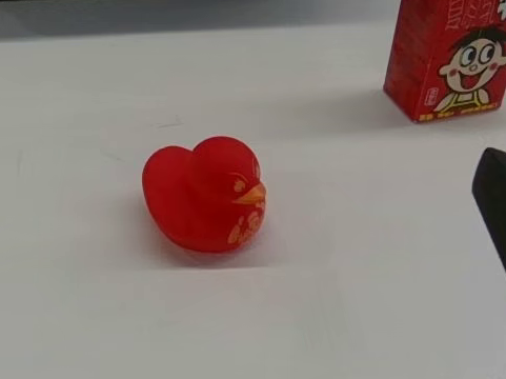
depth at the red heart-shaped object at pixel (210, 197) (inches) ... 10
